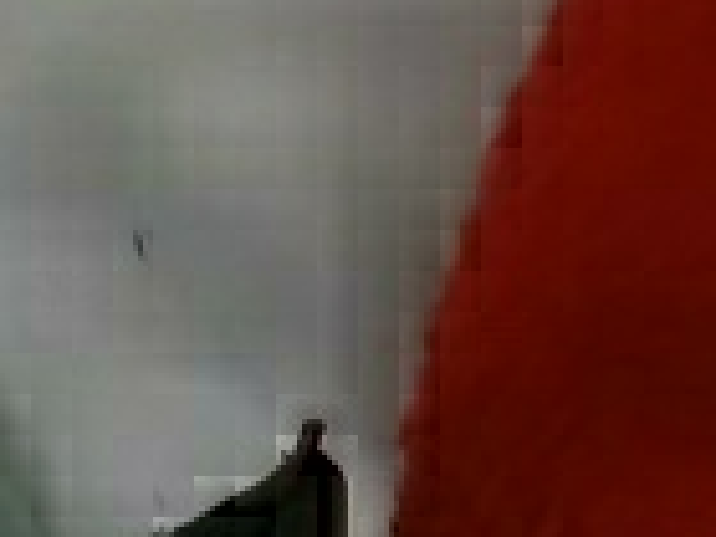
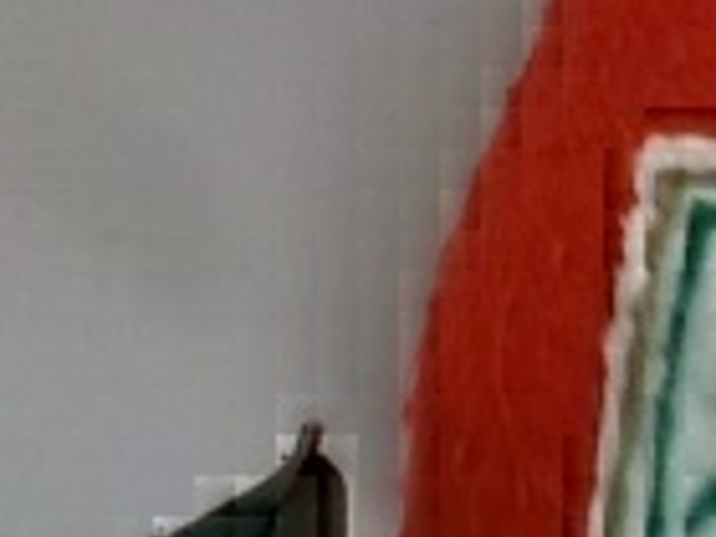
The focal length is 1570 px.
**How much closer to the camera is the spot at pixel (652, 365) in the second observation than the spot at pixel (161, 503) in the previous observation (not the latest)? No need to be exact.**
3 centimeters

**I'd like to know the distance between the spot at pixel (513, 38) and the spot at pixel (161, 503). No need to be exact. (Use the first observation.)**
7 centimeters

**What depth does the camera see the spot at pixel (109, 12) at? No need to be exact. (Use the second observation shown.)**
21 centimeters

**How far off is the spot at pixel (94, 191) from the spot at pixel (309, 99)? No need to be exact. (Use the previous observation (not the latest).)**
3 centimeters

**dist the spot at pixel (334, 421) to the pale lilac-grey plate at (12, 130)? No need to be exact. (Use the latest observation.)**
6 centimeters

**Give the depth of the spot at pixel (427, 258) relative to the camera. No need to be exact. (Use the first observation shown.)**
19 centimeters

